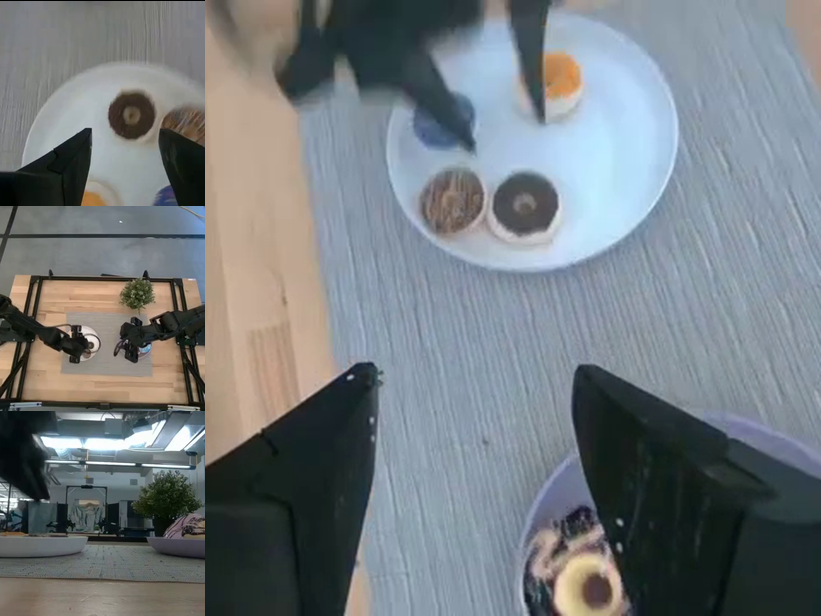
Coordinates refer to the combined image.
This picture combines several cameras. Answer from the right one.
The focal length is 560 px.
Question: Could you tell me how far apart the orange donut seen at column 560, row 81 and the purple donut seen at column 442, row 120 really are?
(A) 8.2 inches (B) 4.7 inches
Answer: B

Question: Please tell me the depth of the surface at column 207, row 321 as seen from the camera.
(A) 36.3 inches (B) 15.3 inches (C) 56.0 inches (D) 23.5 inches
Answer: B

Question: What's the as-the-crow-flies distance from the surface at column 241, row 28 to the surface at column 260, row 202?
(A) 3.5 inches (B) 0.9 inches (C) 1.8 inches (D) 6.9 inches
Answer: D

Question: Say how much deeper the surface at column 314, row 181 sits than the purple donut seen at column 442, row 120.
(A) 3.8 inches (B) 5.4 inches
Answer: A

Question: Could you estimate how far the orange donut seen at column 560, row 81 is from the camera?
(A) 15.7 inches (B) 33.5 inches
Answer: A

